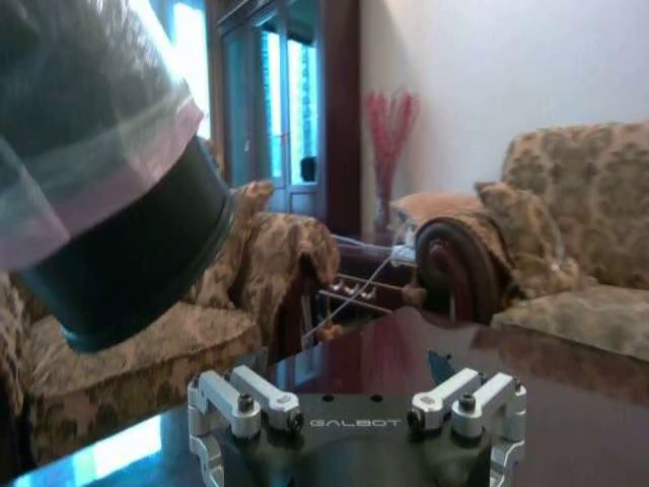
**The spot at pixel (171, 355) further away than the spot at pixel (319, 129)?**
no

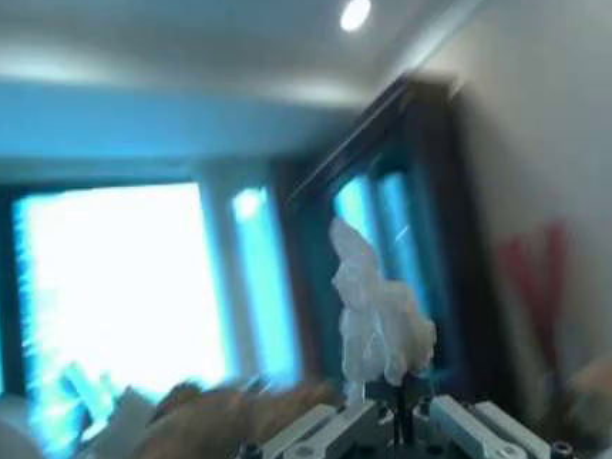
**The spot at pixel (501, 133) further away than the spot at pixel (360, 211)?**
no

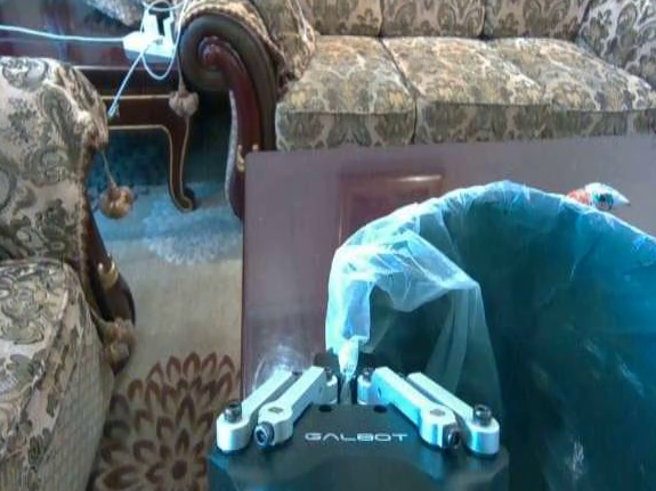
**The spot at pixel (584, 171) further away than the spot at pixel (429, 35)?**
no

